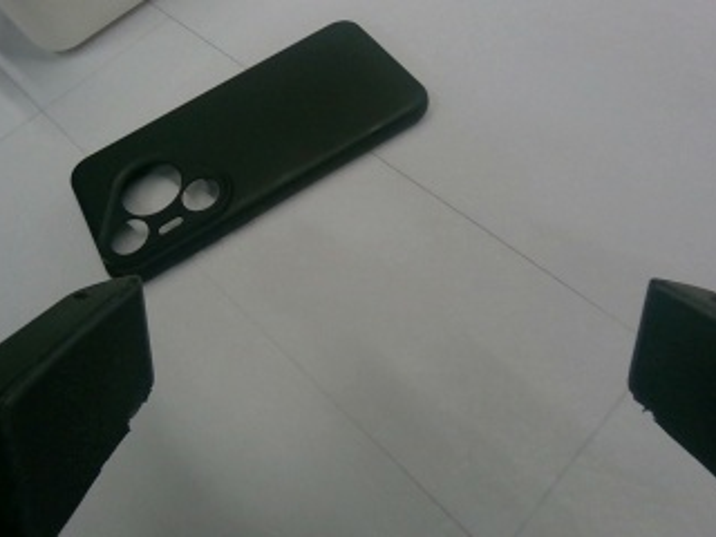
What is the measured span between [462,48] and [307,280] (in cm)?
14.7

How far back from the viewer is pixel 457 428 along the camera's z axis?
0.562 feet

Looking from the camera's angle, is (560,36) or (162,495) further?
(560,36)

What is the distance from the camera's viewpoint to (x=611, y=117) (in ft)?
0.724

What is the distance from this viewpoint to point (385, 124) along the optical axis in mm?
220

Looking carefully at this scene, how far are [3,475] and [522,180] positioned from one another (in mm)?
203

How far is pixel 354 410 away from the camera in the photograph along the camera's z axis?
6.99 inches

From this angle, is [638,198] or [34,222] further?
[34,222]

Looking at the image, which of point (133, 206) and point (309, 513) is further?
point (133, 206)

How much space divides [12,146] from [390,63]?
205 mm

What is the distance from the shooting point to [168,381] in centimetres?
18.9

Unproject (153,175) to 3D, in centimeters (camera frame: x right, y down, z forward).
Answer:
(-9.6, -4.3, 22.3)

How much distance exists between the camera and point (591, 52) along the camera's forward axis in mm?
239

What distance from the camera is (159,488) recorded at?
17.3 centimetres

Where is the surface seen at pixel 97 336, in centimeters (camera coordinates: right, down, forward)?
(-4.0, 1.0, 7.2)

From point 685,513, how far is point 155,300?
0.675 ft

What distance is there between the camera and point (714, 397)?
0.254ft
